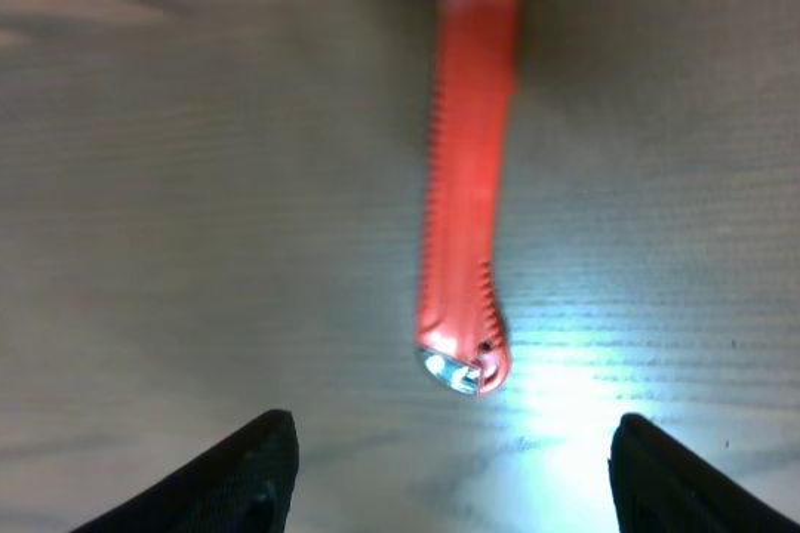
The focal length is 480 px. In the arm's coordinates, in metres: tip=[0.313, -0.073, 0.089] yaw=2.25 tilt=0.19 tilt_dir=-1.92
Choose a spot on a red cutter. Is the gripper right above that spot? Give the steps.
Red cutter: pixel (462, 332)
Spot straight below the gripper: (473, 281)
Gap right in the picture: about -0.004 m
Gap up in the picture: about -0.022 m
Picture right, in the arm's axes = (cos(yaw), sin(yaw)) = (cos(2.25), sin(2.25)) = (-0.628, 0.778)
Picture up, in the arm's axes = (-sin(yaw), cos(yaw)) = (-0.778, -0.628)
Move = gap right * picture right + gap up * picture up = -0.004 * (-0.628, 0.778) + (-0.022) * (-0.778, -0.628) = (0.020, 0.011) m
Target = tip + move = (0.313, -0.073) + (0.020, 0.011) = (0.333, -0.062) m
Length of the move = sqrt(0.020^2 + 0.011^2) = 0.023 m
Lined up (within 0.02 m)? 0.023 >= 0.02, so no
